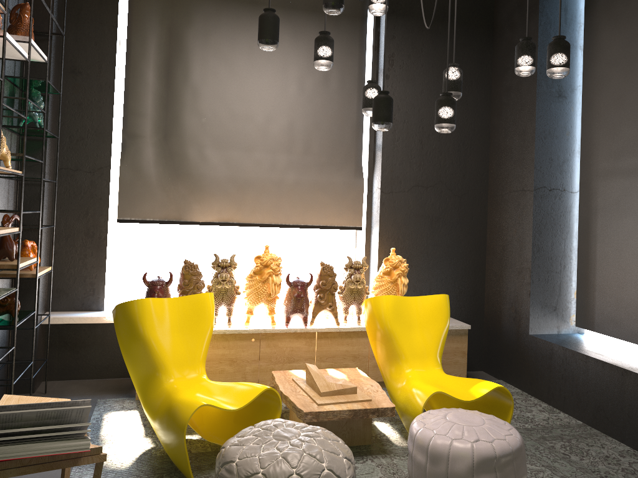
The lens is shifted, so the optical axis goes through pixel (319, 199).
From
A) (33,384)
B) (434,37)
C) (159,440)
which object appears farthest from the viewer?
(434,37)

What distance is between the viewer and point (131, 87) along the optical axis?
15.3 feet

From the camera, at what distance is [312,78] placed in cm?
508

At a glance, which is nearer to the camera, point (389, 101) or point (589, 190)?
point (389, 101)

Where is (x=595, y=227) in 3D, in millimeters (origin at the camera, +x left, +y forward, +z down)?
(-2268, 4524, 233)

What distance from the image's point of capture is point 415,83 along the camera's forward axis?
511 centimetres

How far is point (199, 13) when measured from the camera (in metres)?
4.80

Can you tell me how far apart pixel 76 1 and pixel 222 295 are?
2.71m

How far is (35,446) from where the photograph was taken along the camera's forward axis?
5.96ft

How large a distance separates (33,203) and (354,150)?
2.73 meters

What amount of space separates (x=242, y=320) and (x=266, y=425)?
1.85m

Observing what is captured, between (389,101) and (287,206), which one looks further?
(287,206)

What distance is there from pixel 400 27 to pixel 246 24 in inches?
55.4

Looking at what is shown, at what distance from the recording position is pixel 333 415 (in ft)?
10.5

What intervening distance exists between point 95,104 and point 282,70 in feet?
5.36

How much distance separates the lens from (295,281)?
436 centimetres

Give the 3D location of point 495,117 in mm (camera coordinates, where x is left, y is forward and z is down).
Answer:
(-1675, 5244, -773)

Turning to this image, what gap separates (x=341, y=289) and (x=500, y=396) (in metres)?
1.51

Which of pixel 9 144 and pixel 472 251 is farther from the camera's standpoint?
pixel 472 251

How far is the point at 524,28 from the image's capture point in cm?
487

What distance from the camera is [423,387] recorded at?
10.9ft

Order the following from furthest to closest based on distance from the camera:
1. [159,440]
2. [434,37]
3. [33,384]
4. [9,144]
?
[434,37] → [33,384] → [9,144] → [159,440]

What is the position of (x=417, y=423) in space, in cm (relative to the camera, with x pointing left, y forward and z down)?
(-52, 293, 120)
